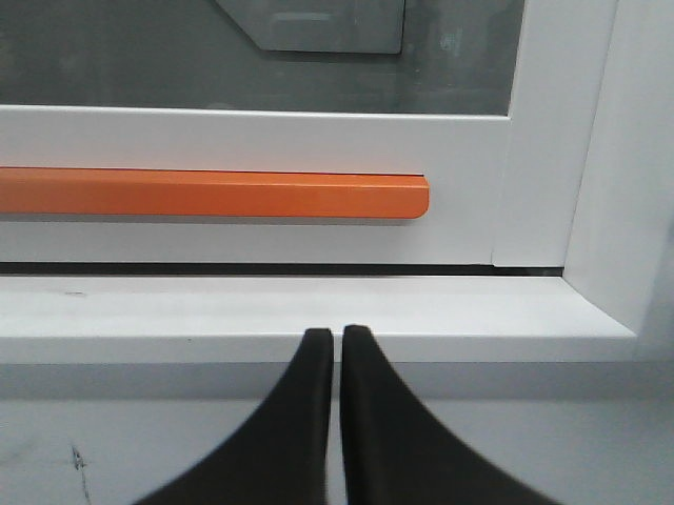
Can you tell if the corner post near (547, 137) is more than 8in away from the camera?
yes
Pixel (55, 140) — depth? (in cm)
Close to 31.5cm.
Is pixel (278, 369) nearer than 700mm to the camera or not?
yes
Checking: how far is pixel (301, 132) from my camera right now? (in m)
It's 0.323m away.
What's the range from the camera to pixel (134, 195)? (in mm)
Maybe 307mm.
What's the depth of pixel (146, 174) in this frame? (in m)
Depth: 0.319m.
